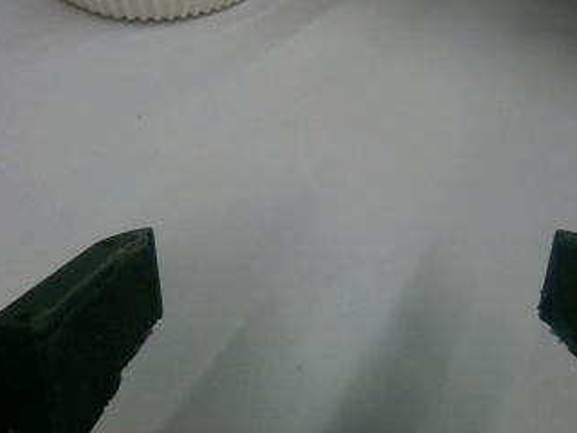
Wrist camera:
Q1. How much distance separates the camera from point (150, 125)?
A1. That's 18.1 cm.

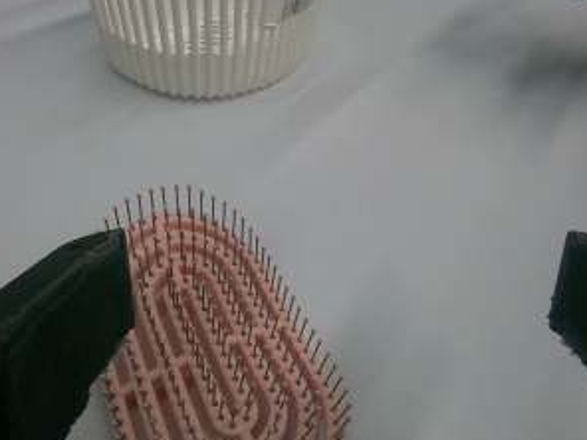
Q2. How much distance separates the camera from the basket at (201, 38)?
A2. That's 23.1 cm.

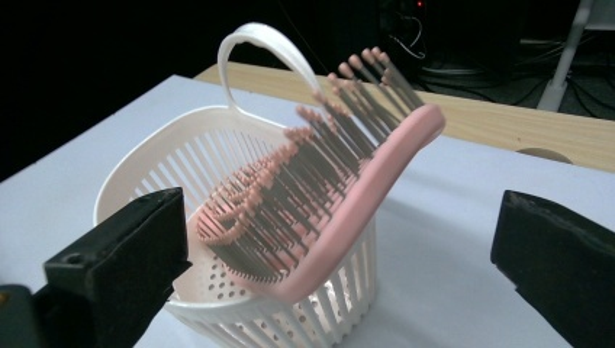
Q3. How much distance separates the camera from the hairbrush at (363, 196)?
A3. That's 6.6 cm.

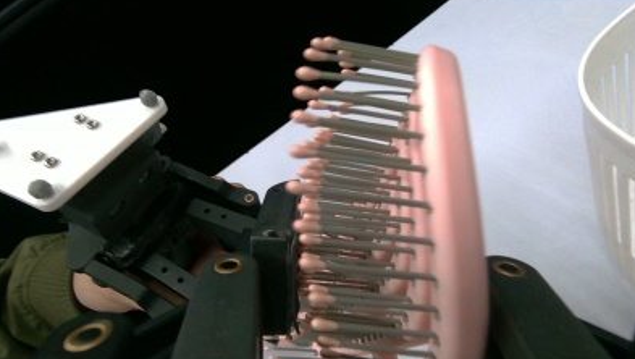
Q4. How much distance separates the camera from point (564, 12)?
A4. That's 33.7 cm.

